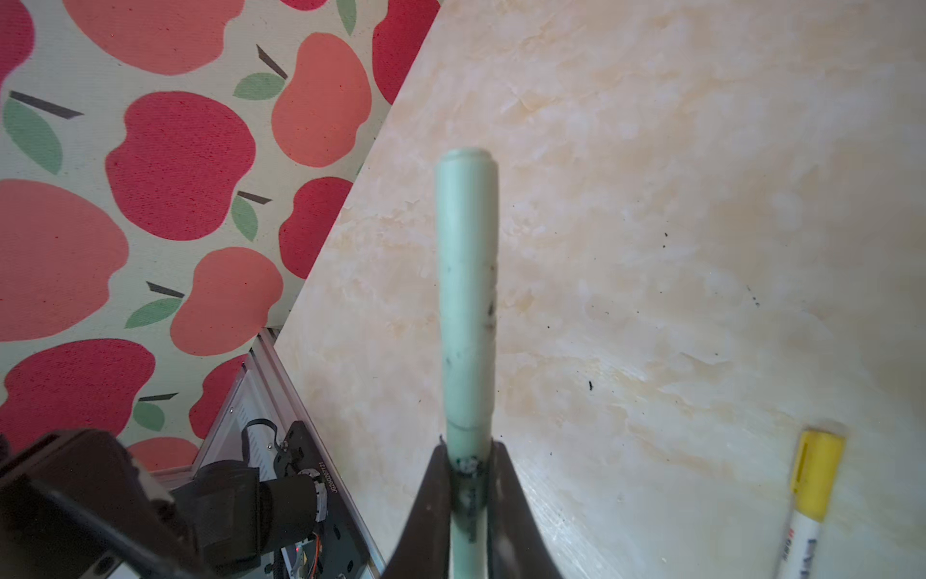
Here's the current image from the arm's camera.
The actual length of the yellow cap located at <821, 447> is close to 0.042 m.
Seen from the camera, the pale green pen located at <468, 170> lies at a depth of 0.058 m.
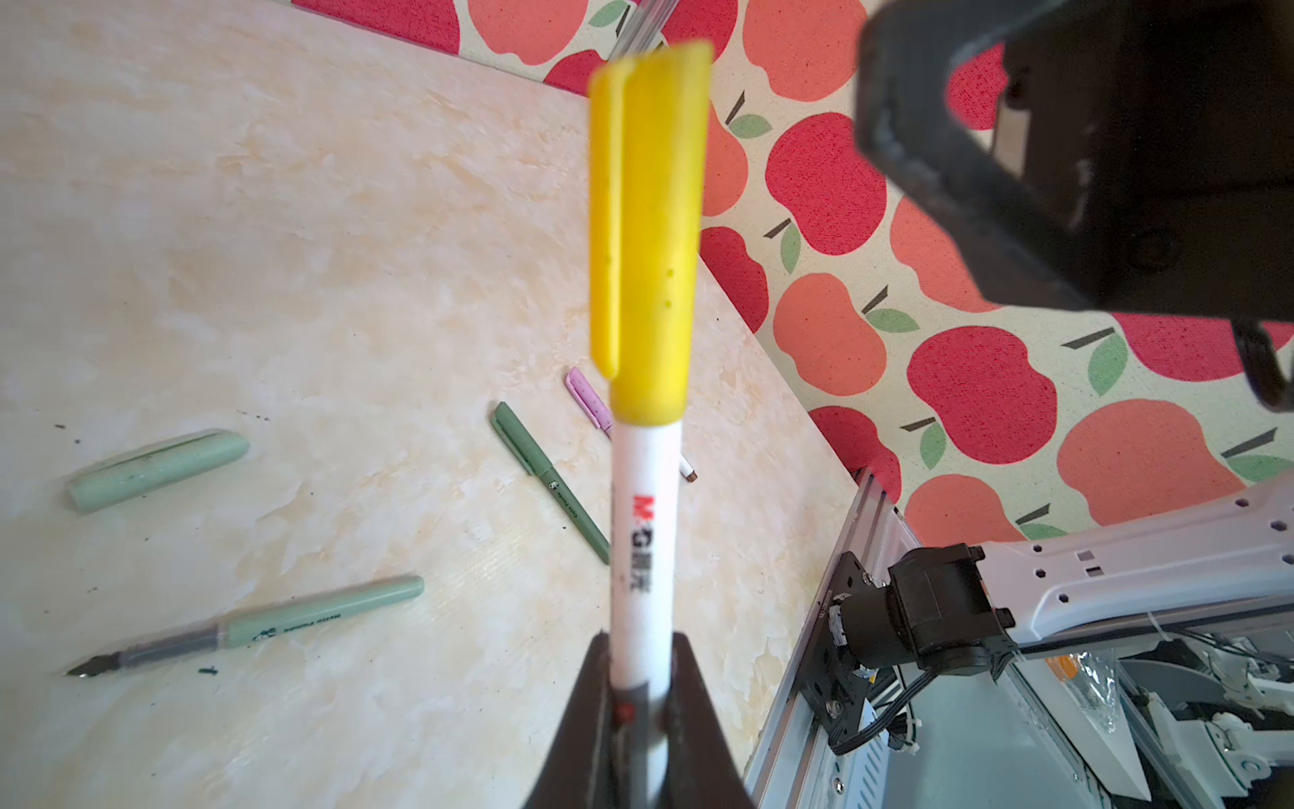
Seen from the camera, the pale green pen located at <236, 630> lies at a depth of 0.193 m.
